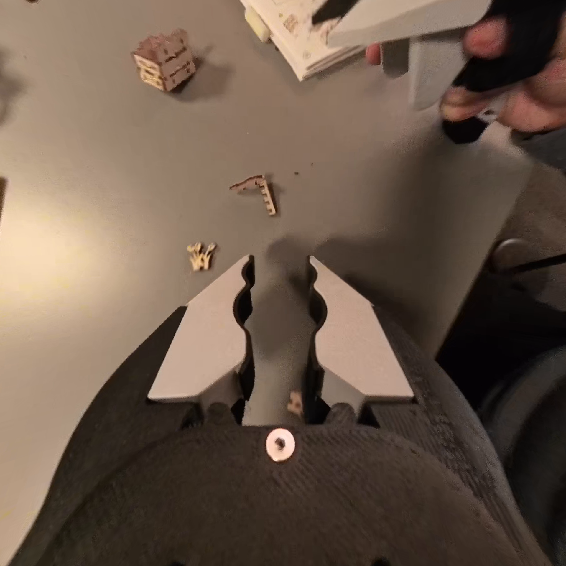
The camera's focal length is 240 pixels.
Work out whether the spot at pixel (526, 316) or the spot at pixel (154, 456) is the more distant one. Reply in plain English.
It would be the spot at pixel (526, 316).
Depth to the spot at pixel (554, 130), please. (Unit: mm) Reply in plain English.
About 162 millimeters from the camera.
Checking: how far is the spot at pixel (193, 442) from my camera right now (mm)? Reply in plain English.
Approximately 50 millimeters.
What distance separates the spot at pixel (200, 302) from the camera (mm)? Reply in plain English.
Looks like 96 millimeters.
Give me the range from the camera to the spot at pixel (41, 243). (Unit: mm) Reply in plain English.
Roughly 169 millimeters from the viewpoint.
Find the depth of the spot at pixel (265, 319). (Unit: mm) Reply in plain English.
Roughly 167 millimeters from the viewpoint.
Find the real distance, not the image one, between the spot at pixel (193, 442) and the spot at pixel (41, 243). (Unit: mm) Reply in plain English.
About 203 millimeters.
